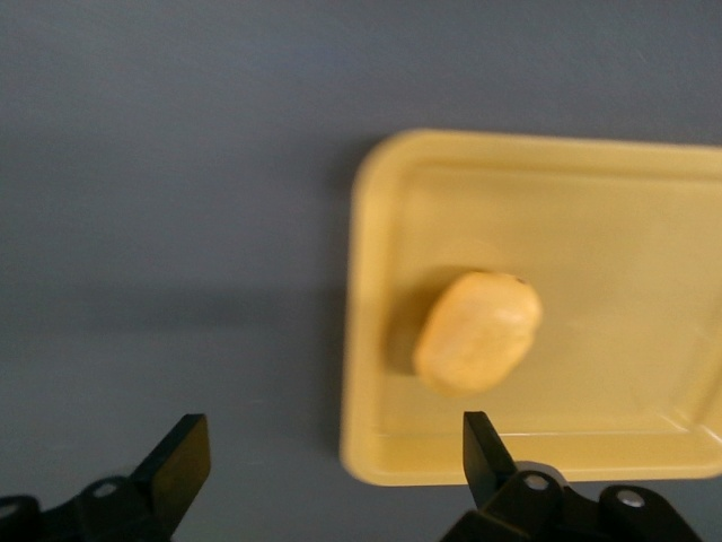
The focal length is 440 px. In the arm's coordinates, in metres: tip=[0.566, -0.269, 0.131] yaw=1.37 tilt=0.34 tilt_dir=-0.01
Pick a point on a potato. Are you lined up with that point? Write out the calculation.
Potato: pixel (477, 333)
Spot straight below the gripper: (333, 285)
Gap right in the picture ≈ 0.085 m
Gap up in the picture ≈ -0.014 m
Picture right, in the arm's axes = (cos(yaw), sin(yaw)) = (cos(1.37), sin(1.37)) = (0.199, 0.980)
Picture up, in the arm's axes = (-sin(yaw), cos(yaw)) = (-0.980, 0.199)
Move = gap right * picture right + gap up * picture up = 0.085 * (0.199, 0.980) + (-0.014) * (-0.980, 0.199) = (0.031, 0.081) m
Target = tip + move = (0.566, -0.269) + (0.031, 0.081) = (0.597, -0.188) m
Distance to move = sqrt(0.031^2 + 0.081^2) = 0.087 m
Lined up (within 0.02 m)? 0.087 >= 0.02, so no
